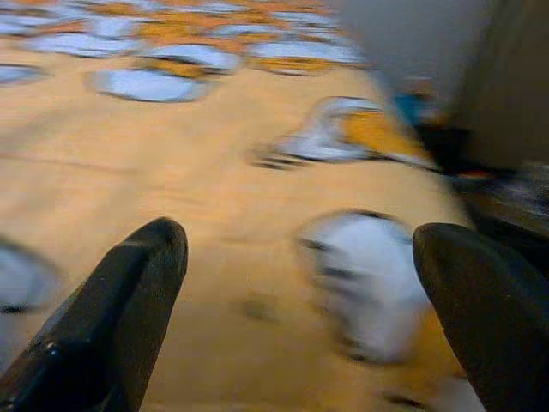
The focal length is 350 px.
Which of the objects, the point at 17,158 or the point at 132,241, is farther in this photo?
the point at 17,158

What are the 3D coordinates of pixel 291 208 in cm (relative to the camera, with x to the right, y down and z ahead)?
(1.5, 0.4, 28.4)

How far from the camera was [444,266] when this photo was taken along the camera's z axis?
0.291 ft

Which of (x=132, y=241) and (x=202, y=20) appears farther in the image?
(x=202, y=20)

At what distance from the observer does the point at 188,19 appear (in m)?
0.811

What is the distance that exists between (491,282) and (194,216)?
225 mm

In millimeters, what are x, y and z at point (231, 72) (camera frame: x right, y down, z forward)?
(-61, -192, 510)

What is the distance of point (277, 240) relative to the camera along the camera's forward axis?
0.862 feet

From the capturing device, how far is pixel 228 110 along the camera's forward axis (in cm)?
40.0

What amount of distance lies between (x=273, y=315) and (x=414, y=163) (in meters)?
0.232

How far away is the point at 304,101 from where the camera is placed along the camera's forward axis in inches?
17.40

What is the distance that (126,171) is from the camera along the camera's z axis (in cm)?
29.7

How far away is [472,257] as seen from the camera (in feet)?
0.258

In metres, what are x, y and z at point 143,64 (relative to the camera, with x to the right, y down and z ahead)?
(-0.185, -0.198, 0.497)

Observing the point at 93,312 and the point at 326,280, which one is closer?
the point at 93,312

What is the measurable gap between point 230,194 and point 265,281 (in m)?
0.081

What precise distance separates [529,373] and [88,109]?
1.336 ft

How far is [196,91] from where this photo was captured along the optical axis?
43.4 cm

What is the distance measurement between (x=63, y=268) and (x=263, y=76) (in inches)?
14.78

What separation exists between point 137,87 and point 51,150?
0.533 ft

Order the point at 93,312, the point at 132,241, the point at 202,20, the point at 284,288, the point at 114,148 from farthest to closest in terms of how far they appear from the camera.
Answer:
1. the point at 202,20
2. the point at 114,148
3. the point at 284,288
4. the point at 132,241
5. the point at 93,312

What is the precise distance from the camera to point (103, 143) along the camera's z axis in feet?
1.051

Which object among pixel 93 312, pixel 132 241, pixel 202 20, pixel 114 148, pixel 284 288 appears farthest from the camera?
pixel 202 20
